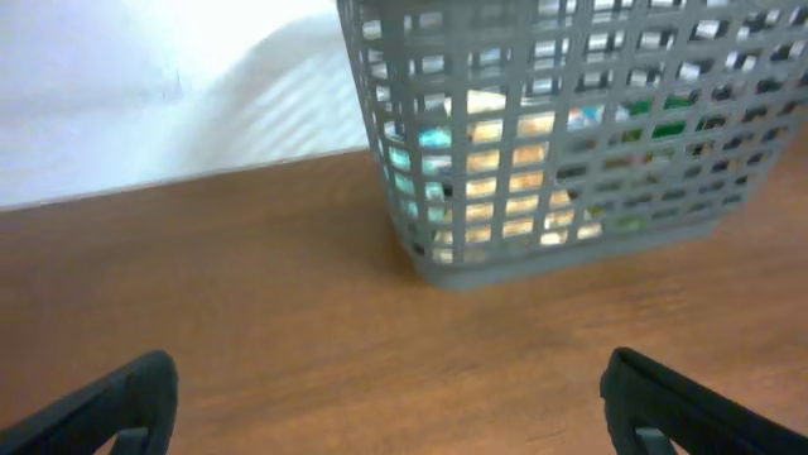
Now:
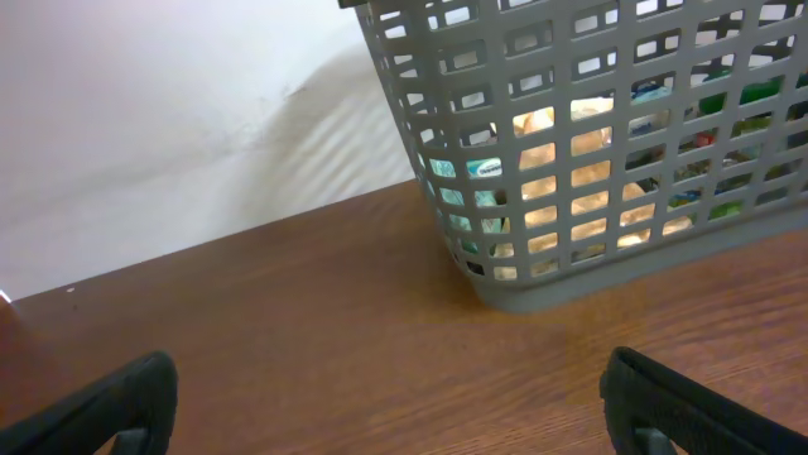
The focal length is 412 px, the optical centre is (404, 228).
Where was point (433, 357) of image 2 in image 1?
[370, 322]
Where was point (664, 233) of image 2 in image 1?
[579, 235]
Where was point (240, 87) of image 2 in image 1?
[198, 29]
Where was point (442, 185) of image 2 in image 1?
[397, 171]
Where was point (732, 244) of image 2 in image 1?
[632, 249]
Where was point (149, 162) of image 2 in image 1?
[89, 93]
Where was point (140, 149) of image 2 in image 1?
[79, 78]
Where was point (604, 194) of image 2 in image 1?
[535, 197]
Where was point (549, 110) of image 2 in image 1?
[499, 123]
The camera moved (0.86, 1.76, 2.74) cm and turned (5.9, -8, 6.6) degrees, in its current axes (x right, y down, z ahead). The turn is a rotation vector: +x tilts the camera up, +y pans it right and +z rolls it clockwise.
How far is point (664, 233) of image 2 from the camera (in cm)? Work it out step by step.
Same point in image 1: (579, 235)
Lens distortion: small
Corrected for the turn = (579, 235) rotated by (-5.9, 8, -6.6) degrees = (655, 254)
Disparity in y = 254 - 233 = 21 px
Pixels from centre = 254 - 228 = 26 px
Depth = (focal length * move down - pixels from centre * move ahead) / disparity = (412 * 1.76 - 26 * 2.74) / 21 = (725.12 - 71.24) / 21 = 653.88 / 21 = 31.1 cm
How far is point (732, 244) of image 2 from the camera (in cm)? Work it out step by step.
Same point in image 1: (632, 249)
Lens distortion: small
Corrected for the turn = (632, 249) rotated by (-5.9, 8, -6.6) degrees = (720, 263)
Disparity in y = 263 - 244 = 19 px
Pixels from centre = 263 - 228 = 35 px
Depth = (focal length * move down - pixels from centre * move ahead) / disparity = (412 * 1.76 - 35 * 2.74) / 19 = (725.12 - 95.9) / 19 = 629.22 / 19 = 33.1 cm
